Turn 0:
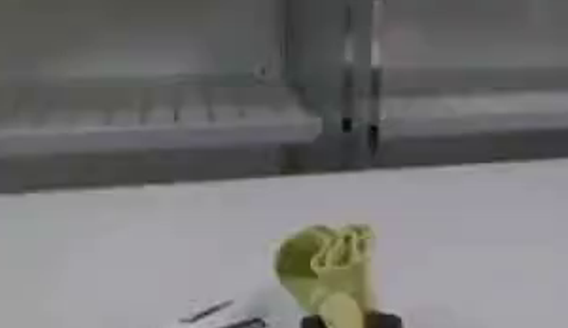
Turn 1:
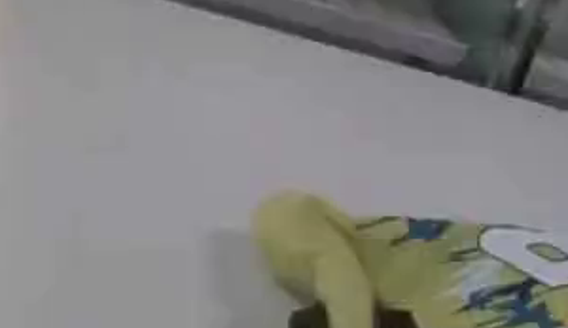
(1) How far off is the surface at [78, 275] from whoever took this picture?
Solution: 21.7 cm.
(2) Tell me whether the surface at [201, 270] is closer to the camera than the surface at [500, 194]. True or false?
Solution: True.
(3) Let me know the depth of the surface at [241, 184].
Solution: 30.2 cm.
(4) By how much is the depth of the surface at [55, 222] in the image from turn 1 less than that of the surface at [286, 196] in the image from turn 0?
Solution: 31.8 cm.
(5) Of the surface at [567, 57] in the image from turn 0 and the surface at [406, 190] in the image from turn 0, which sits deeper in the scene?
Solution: The surface at [567, 57] in the image from turn 0.
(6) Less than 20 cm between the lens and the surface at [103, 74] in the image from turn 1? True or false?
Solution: False.
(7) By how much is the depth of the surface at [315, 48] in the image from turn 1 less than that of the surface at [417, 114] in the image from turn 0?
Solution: 57.1 cm.
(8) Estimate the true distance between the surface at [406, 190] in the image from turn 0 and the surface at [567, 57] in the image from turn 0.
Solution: 116.3 cm.
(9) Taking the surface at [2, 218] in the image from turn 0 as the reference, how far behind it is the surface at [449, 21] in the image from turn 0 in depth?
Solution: 94.6 cm.
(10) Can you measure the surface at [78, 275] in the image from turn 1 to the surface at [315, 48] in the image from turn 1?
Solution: 37.3 cm.
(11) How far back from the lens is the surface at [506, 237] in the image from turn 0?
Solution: 47.2 cm.
